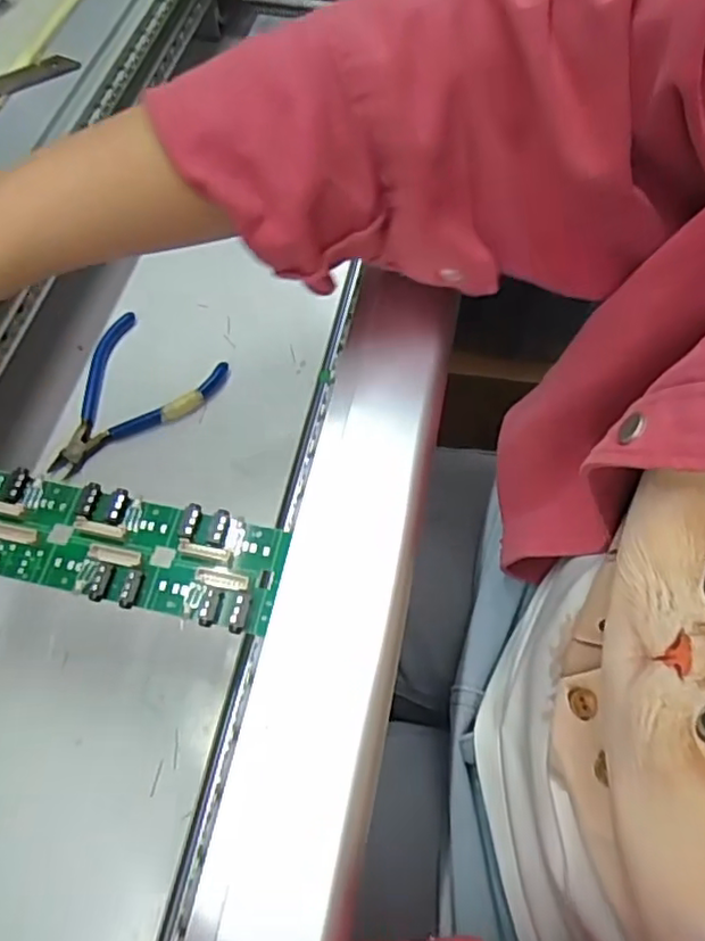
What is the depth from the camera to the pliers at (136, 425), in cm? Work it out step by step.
Opposite edges: (134, 313), (46, 477)
Actual size parallel to the image plane: about 11.5 cm
Apparent size = sqrt((134 - 46)^2 + (477 - 313)^2) = 186 px
Focal length: about 690 px
Depth = focal length * actual size / apparent size = 690 * 11.5 / 186 = 42.7 cm
